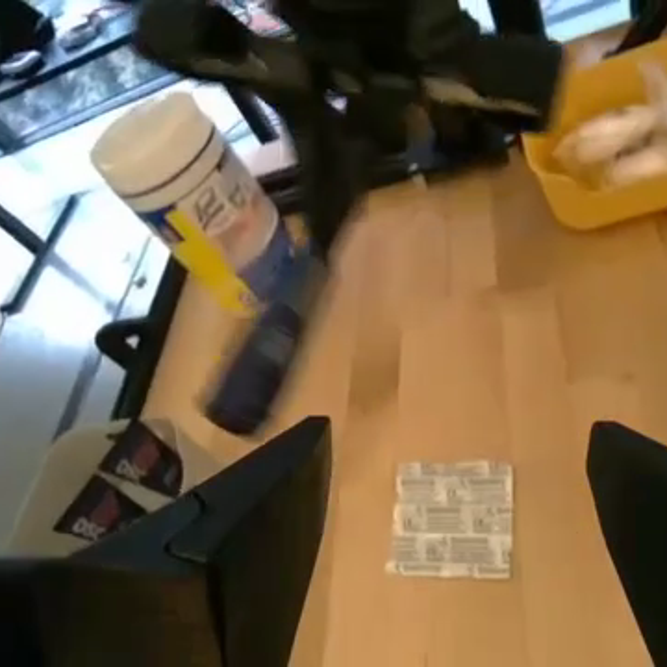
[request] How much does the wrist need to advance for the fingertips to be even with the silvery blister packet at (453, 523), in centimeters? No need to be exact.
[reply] 26 centimeters
